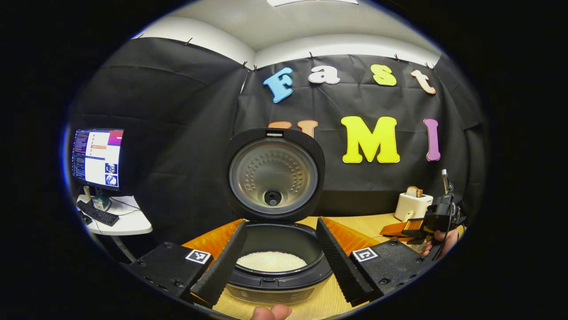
Pixel (266, 223) and pixel (250, 95) differ in depth, and the closer of them is pixel (266, 223).
In camera coordinates, pixel (275, 210) has a depth of 328 mm.
Pixel (256, 153) has a depth from the camera of 290 mm.
From where the picture was taken, pixel (204, 120) is about 793 mm away.
Pixel (258, 243) has a depth from the camera of 287 mm.
Relative to the camera, pixel (168, 206) sits at a depth of 586 mm.
The distance separating pixel (250, 95) and pixel (204, 120) is roughly 458 mm.
